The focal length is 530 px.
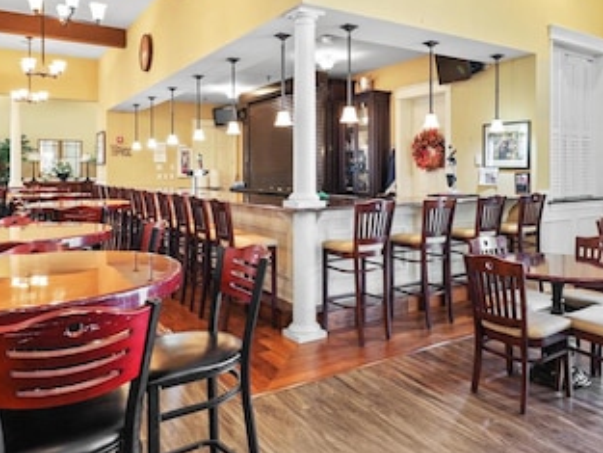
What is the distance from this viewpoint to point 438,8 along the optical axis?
4.40 m

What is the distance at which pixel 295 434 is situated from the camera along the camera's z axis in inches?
106

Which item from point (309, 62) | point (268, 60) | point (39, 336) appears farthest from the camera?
point (268, 60)

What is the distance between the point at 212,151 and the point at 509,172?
7390 mm

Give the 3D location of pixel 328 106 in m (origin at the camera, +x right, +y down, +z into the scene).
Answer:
(0.47, -2.04, 8.71)

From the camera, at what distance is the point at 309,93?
3911 mm

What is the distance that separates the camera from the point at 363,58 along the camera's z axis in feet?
25.7

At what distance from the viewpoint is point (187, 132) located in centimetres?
1092

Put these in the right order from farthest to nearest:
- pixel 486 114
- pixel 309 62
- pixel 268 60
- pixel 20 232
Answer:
1. pixel 268 60
2. pixel 486 114
3. pixel 309 62
4. pixel 20 232

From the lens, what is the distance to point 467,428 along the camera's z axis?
8.81ft

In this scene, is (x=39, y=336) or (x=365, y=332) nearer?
(x=39, y=336)

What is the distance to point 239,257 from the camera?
214 centimetres

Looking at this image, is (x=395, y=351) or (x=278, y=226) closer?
(x=395, y=351)

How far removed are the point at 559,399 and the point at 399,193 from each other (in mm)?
5538

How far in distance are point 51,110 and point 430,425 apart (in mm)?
11674

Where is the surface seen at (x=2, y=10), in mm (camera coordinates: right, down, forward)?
(-4385, -3220, 7784)

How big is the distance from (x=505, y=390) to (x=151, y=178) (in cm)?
883

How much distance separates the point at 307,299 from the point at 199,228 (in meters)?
1.39

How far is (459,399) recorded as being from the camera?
2.99 metres

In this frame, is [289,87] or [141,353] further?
[289,87]

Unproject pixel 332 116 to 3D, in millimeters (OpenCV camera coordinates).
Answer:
(539, -1890, 8792)

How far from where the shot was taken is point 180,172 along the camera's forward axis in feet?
35.2

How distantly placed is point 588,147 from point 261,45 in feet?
12.6
